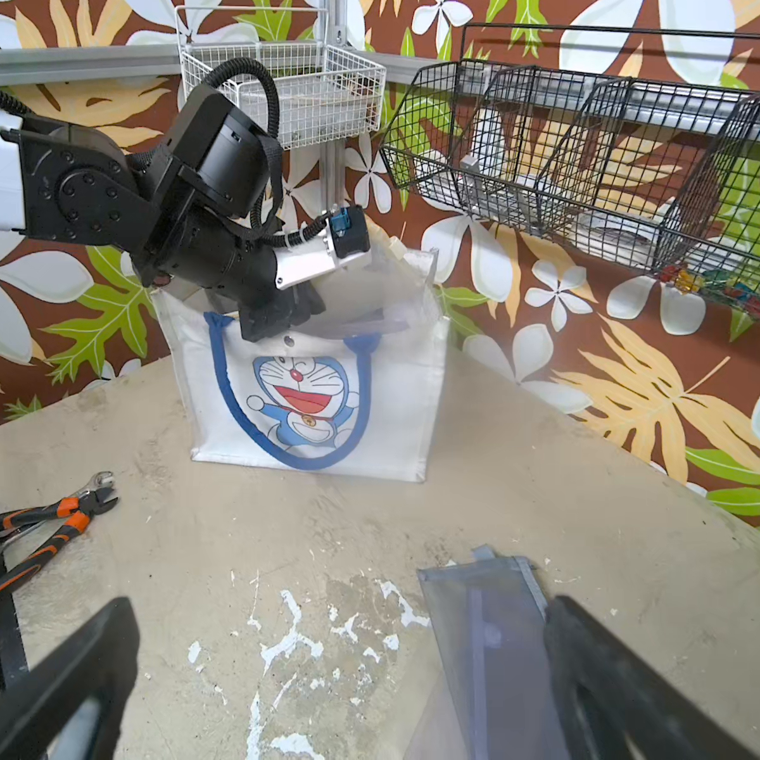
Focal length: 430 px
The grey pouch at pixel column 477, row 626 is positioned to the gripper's right.
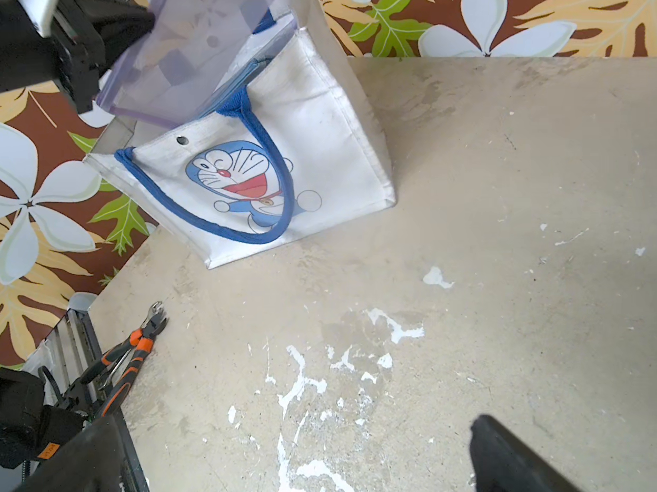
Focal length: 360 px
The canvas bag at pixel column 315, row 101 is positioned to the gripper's right.
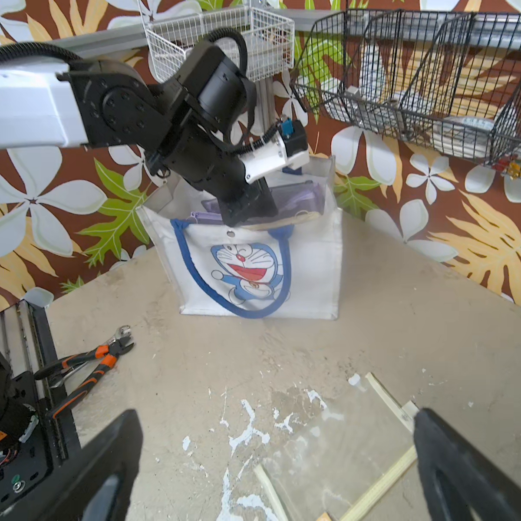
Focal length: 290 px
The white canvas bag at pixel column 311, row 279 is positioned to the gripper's right.
